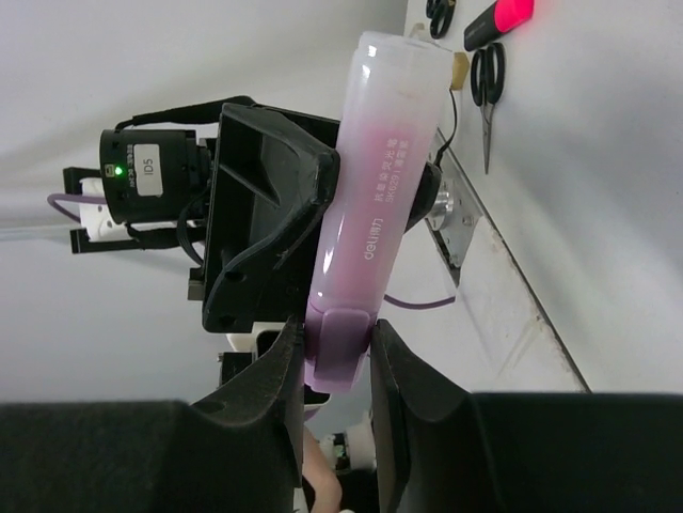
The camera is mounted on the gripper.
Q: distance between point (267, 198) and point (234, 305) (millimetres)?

~54 mm

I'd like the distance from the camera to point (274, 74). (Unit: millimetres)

About 747 mm.

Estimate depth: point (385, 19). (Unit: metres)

Depth: 0.706 m.

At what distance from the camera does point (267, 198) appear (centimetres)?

15.3 cm from the camera.

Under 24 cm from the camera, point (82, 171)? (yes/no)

No.

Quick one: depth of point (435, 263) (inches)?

It's 22.6 in away.

